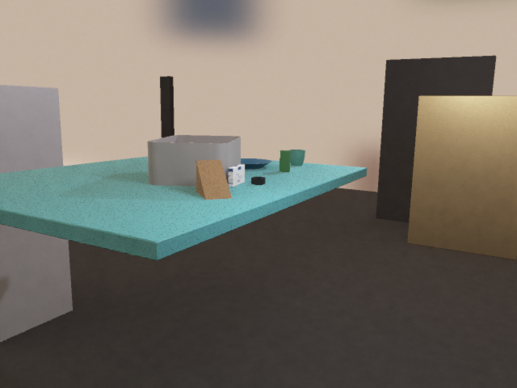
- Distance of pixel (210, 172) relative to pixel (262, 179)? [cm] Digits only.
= 18.4
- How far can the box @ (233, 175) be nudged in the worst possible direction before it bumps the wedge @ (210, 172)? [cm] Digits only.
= 5.9
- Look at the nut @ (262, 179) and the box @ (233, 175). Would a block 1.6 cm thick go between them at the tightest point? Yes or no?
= yes
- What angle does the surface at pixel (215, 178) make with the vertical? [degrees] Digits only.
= 52
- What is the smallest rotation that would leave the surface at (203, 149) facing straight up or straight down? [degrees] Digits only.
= 90
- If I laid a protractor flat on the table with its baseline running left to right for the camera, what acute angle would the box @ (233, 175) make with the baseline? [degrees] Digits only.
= 71
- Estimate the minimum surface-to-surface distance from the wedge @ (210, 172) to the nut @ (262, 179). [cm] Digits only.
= 12.4
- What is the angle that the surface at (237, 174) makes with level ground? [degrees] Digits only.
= 90
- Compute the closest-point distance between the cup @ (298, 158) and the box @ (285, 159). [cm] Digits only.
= 12.8
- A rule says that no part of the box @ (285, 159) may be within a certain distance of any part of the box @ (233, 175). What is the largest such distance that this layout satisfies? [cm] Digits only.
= 23.7
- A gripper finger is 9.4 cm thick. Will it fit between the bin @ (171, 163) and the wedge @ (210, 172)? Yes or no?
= no
